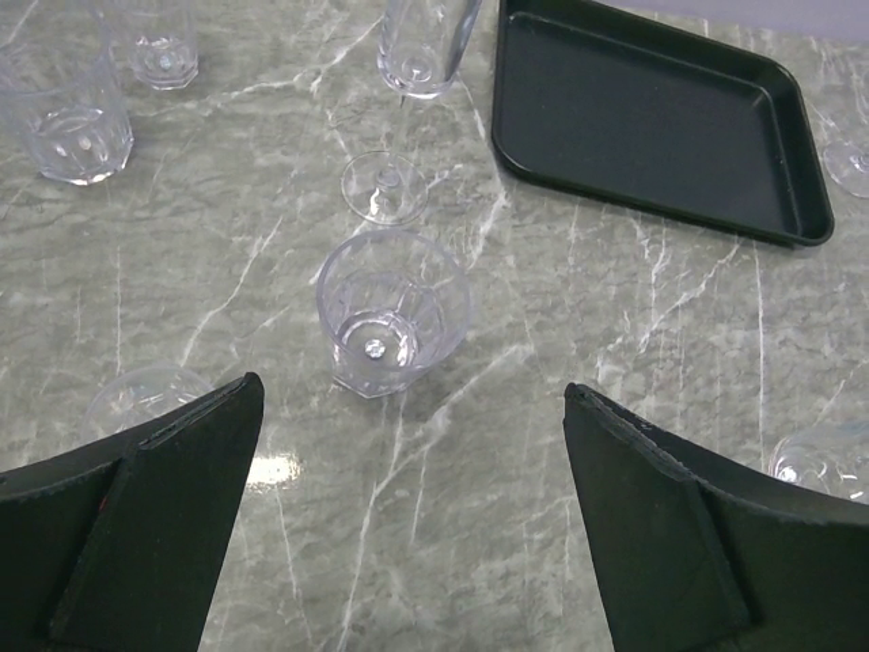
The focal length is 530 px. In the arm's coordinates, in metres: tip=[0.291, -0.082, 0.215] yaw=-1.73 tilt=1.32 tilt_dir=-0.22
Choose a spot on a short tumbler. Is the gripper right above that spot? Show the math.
Short tumbler: at (394, 295)
Where the gripper would land: (342, 490)
Gap right in the image: about 0.025 m
Gap up in the image: about 0.137 m
Image right, in the arm's axes = (cos(yaw), sin(yaw)) = (cos(-1.73), sin(-1.73)) = (-0.159, -0.987)
Image up, in the arm's axes = (-sin(yaw), cos(yaw)) = (0.987, -0.159)
Move = gap right * image right + gap up * image up = 0.025 * (-0.159, -0.987) + 0.137 * (0.987, -0.159) = (0.131, -0.046) m
Target = tip + move = (0.291, -0.082) + (0.131, -0.046) = (0.422, -0.128) m
Length of the move = sqrt(0.131^2 + (-0.046)^2) = 0.139 m
Lined up (within 0.02 m)? 0.139 >= 0.02, so no
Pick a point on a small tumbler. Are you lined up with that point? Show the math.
Small tumbler: at (155, 27)
Where the gripper would land: (342, 490)
Gap right in the image: about -0.178 m
Gap up in the image: about 0.337 m
Image right, in the arm's axes = (cos(yaw), sin(yaw)) = (cos(-1.73), sin(-1.73)) = (-0.159, -0.987)
Image up, in the arm's axes = (-sin(yaw), cos(yaw)) = (0.987, -0.159)
Move = gap right * image right + gap up * image up = -0.178 * (-0.159, -0.987) + 0.337 * (0.987, -0.159) = (0.361, 0.122) m
Target = tip + move = (0.291, -0.082) + (0.361, 0.122) = (0.652, 0.040) m
Length of the move = sqrt(0.361^2 + 0.122^2) = 0.381 m
Lined up (within 0.02 m)? 0.381 >= 0.02, so no
